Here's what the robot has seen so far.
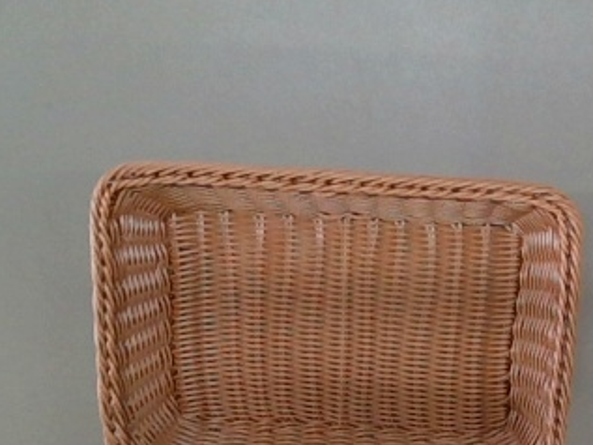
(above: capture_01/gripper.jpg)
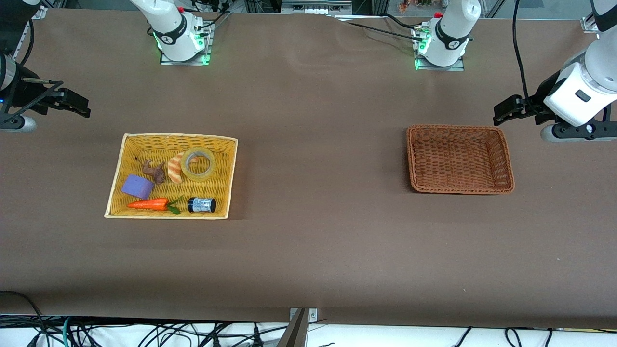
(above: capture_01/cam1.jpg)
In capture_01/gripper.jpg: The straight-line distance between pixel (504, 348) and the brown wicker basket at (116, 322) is 0.30 m.
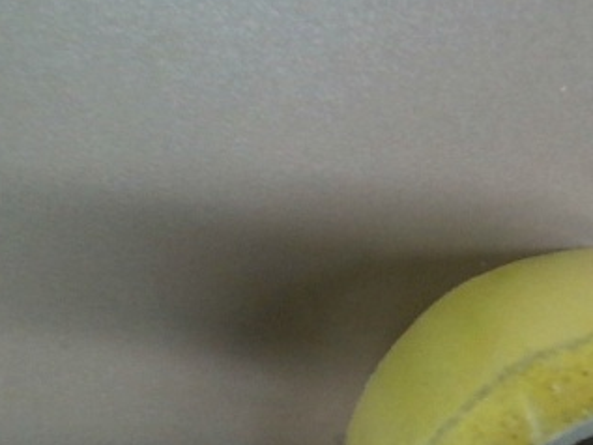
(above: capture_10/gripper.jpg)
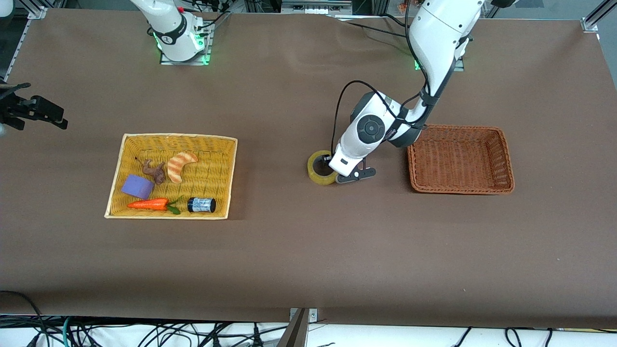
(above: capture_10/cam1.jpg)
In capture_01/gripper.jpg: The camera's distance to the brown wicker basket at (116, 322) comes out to 0.55 m.
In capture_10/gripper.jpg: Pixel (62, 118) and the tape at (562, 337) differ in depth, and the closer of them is the tape at (562, 337).
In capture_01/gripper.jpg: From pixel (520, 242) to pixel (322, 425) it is 0.22 m.
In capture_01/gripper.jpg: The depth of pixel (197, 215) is 0.58 m.
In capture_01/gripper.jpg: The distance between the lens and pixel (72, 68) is 0.59 m.
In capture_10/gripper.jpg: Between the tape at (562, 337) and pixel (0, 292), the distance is 0.11 m.
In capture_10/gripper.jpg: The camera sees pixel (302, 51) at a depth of 0.15 m.
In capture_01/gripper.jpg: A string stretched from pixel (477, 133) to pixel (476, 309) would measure 0.14 m.
